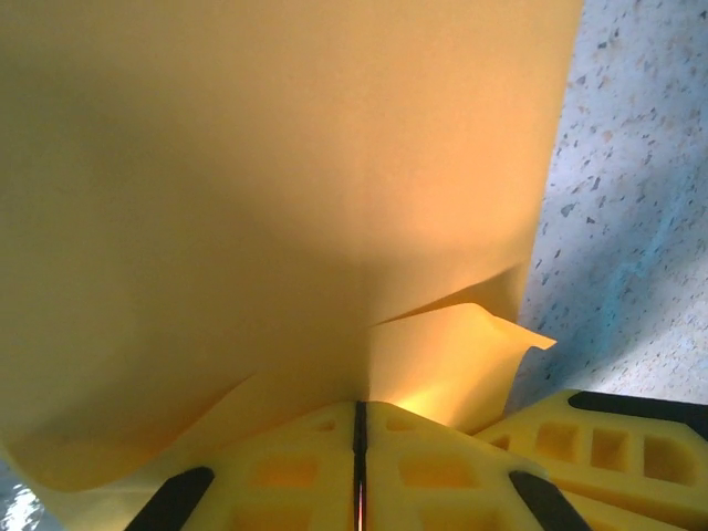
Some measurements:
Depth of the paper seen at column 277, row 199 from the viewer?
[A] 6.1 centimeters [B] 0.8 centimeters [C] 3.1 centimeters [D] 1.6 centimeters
[A] 6.1 centimeters
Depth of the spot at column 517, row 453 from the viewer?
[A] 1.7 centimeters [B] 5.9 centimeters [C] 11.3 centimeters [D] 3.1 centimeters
[C] 11.3 centimeters
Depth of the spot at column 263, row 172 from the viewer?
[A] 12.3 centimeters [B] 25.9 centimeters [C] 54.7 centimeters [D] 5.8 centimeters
[D] 5.8 centimeters
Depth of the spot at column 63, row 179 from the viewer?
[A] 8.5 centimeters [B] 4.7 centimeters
[B] 4.7 centimeters
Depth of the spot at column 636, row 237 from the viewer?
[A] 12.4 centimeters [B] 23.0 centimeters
[A] 12.4 centimeters
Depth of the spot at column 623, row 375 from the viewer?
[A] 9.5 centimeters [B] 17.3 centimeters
[B] 17.3 centimeters
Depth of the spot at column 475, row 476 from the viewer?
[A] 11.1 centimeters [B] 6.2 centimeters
[B] 6.2 centimeters
